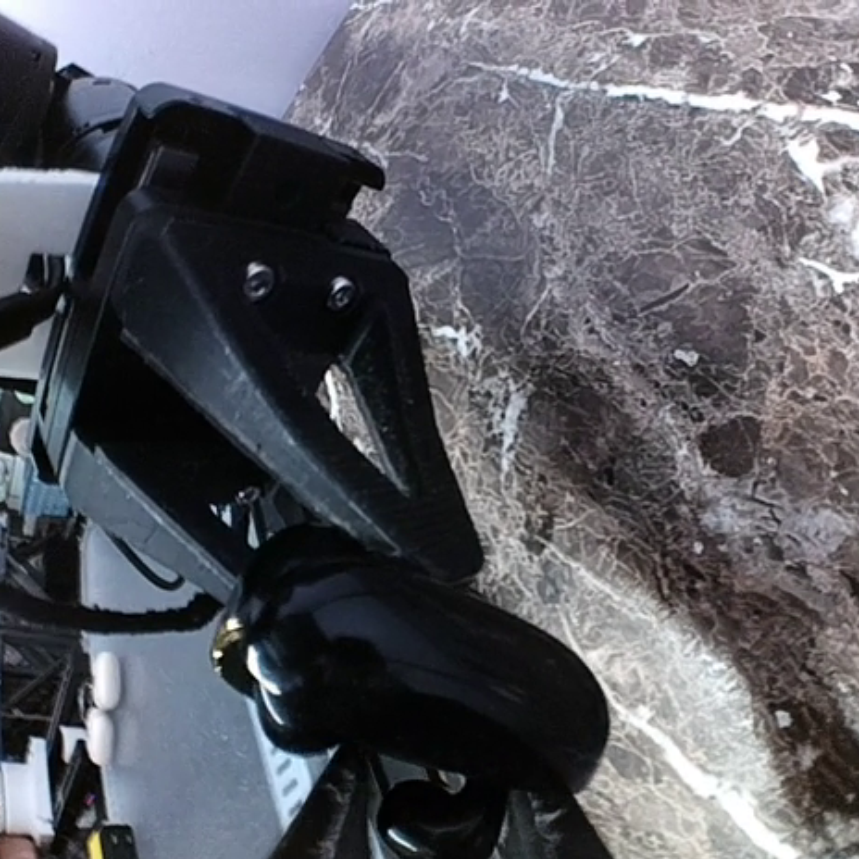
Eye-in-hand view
the black earbud at column 443, row 834 camera range (cm): 7.9
